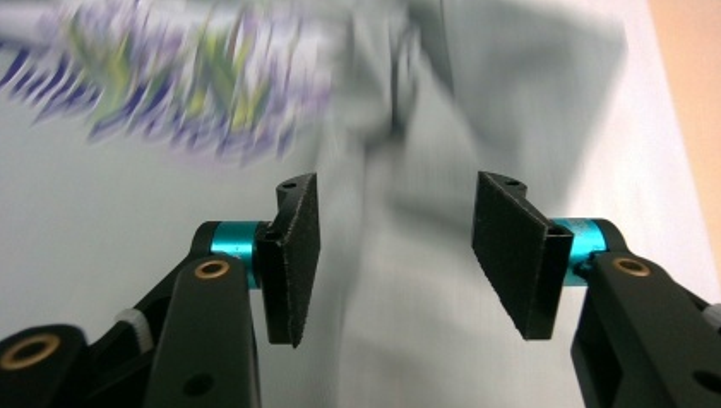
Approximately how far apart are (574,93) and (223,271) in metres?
0.20

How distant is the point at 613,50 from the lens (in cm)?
21.7

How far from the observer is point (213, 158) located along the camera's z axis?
179 mm

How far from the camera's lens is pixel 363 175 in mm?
169

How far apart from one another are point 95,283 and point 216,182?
0.200 feet

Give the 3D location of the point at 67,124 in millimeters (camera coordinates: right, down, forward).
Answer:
(-159, -43, 201)

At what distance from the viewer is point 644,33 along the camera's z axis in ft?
0.74

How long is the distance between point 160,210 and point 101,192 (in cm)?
3.3

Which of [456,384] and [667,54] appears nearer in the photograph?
[456,384]

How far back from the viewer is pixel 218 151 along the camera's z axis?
18.2 centimetres

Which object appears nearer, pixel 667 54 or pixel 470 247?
pixel 470 247

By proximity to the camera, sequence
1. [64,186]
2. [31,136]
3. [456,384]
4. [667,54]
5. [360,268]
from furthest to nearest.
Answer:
1. [667,54]
2. [31,136]
3. [64,186]
4. [360,268]
5. [456,384]

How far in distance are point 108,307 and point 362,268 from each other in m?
0.09

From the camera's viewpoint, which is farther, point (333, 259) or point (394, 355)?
point (333, 259)

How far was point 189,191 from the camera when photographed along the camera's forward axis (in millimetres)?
168

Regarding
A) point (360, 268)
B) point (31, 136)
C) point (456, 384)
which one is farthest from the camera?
point (31, 136)

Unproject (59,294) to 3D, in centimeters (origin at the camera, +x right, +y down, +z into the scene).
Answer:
(-11.4, 3.4, 14.0)

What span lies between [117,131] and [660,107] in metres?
0.28

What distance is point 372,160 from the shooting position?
0.17m

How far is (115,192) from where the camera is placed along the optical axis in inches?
6.69

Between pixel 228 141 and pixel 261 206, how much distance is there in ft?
0.15

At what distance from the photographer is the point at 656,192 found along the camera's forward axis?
156mm

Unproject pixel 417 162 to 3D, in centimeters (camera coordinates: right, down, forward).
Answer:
(2.6, -1.9, 17.2)
